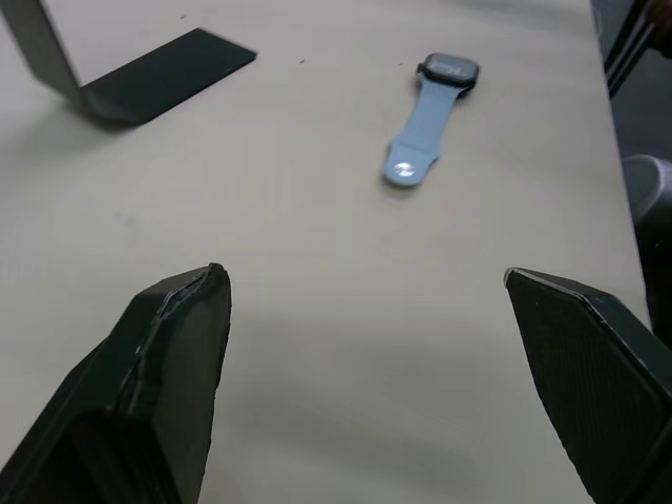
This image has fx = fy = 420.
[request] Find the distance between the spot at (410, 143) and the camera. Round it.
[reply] The distance from the camera to the spot at (410, 143) is 9 inches.
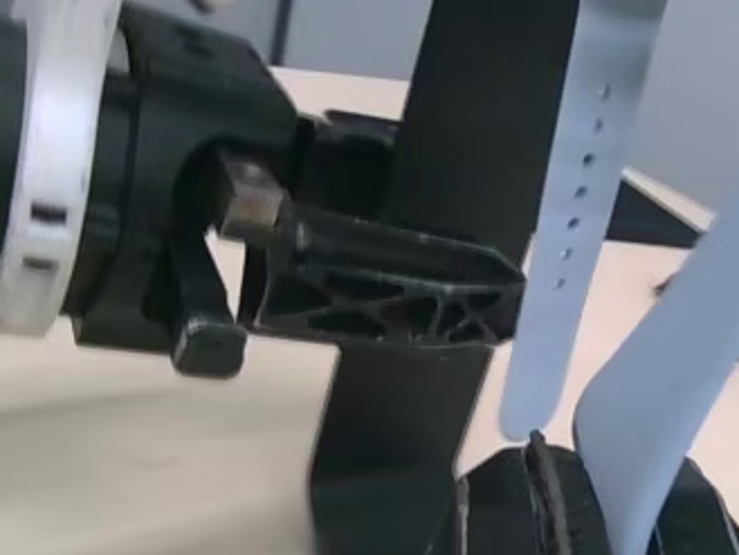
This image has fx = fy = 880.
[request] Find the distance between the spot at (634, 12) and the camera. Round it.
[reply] The distance from the camera to the spot at (634, 12) is 7 inches.
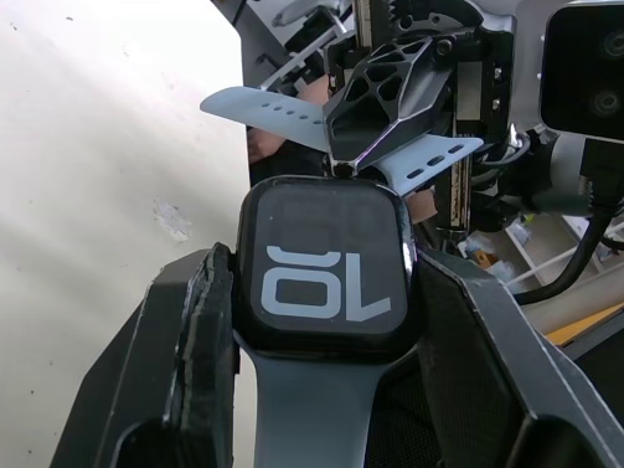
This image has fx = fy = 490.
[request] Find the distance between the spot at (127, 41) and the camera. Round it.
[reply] The distance from the camera to the spot at (127, 41) is 13 inches.
